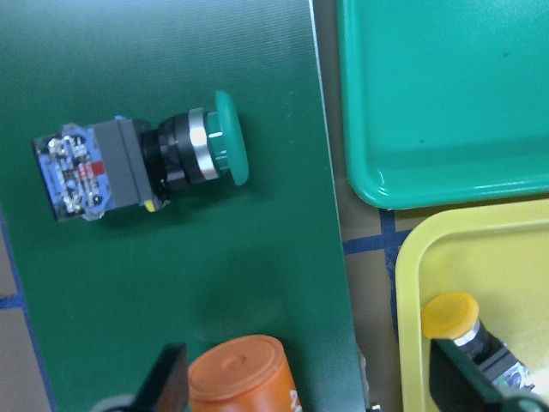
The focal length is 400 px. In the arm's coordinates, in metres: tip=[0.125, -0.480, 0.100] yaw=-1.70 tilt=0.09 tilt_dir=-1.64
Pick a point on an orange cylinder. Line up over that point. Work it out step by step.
Orange cylinder: pixel (244, 378)
Going straight down, the gripper lands at: (294, 317)
Offset right in the image ≈ -0.025 m
Offset up in the image ≈ -0.009 m
Image right, in the arm's axes = (cos(yaw), sin(yaw)) = (cos(-1.70), sin(-1.70)) = (-0.129, -0.992)
Image up, in the arm's axes = (-sin(yaw), cos(yaw)) = (0.992, -0.129)
Move = offset right * image right + offset up * image up = -0.025 * (-0.129, -0.992) + (-0.009) * (0.992, -0.129) = (-0.006, 0.026) m
New position = tip + move = (0.125, -0.480) + (-0.006, 0.026) = (0.119, -0.454) m
Distance to move = sqrt((-0.006)^2 + 0.026^2) = 0.027 m
Lined up before moving (within 0.02 m)? 0.027 >= 0.02, so no
